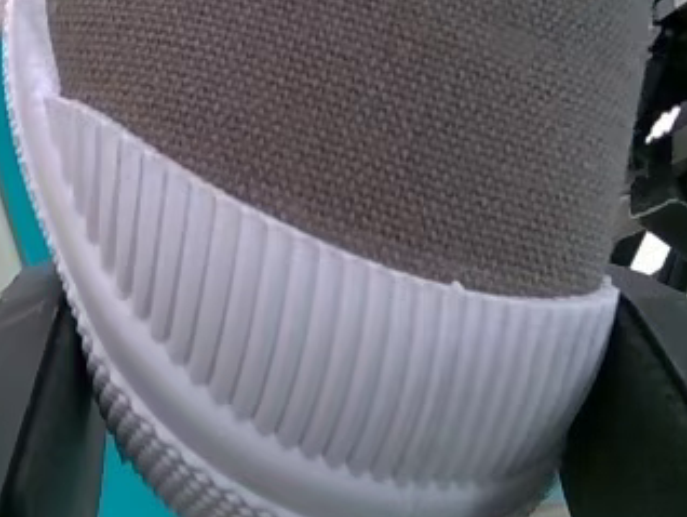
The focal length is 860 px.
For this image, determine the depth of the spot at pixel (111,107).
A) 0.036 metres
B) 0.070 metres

B

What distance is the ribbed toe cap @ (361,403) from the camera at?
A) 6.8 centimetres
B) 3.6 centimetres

A

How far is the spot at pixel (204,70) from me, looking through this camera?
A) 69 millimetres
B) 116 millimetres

A

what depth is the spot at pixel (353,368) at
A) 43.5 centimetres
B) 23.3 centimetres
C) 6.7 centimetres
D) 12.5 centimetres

C

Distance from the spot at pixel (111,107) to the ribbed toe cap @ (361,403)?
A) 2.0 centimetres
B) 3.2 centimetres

B

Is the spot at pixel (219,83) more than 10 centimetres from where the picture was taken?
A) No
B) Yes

A

